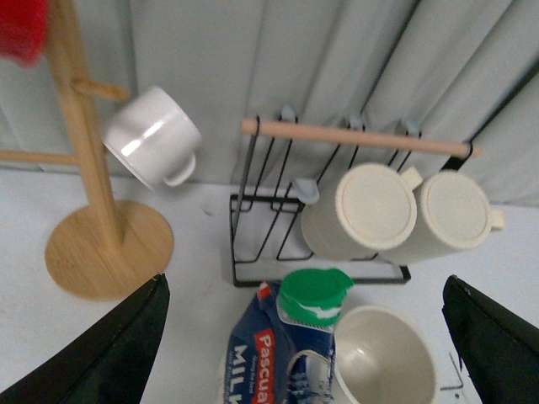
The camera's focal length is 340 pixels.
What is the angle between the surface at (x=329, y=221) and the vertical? 10°
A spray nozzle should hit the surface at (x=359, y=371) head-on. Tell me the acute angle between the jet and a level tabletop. 86°
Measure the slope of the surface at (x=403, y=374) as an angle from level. 86°
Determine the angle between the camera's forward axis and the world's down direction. 43°
